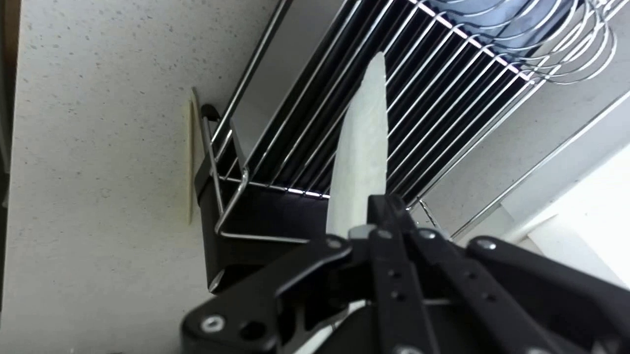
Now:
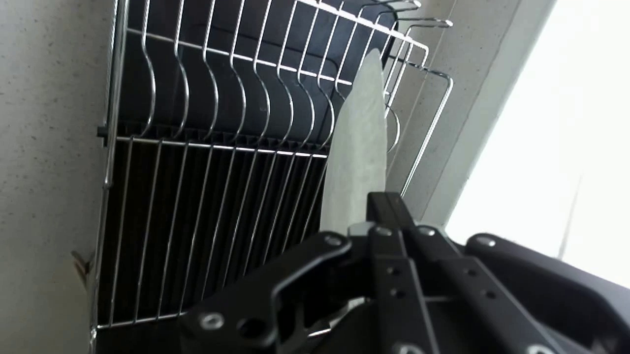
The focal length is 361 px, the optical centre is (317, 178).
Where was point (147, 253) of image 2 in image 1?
[293, 112]
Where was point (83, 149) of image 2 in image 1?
out of view
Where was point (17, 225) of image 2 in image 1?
[150, 35]
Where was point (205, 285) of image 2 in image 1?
[324, 168]
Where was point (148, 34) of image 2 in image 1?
out of view
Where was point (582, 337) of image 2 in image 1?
on the gripper
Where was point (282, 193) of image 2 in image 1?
[443, 93]
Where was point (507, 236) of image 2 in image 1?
[622, 215]
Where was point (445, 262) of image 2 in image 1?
on the gripper
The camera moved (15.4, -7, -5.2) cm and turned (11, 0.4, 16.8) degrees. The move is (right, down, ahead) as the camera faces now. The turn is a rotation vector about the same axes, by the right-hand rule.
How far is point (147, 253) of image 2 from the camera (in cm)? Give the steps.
Match in image 1: (293, 112)
Lens distortion: small
With the camera's turn undone = (293, 112) rotated by (-11, -0.4, -16.8) degrees = (283, 191)
Shift in x = 283 - 147 = 136 px
Pixels from centre = 283 - 317 = -34 px
Depth = (focal length × move right - pixels from centre × move ahead) / shift = (361 × 15.4 - (-34) × (-5.2)) / 136 = (5559.4 - 176.8) / 136 = 5382.6 / 136 = 39.6 cm
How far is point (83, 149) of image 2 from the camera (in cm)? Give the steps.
Match in image 1: out of view, so can't triangulate
Depth by eye ≈ 40.1 cm
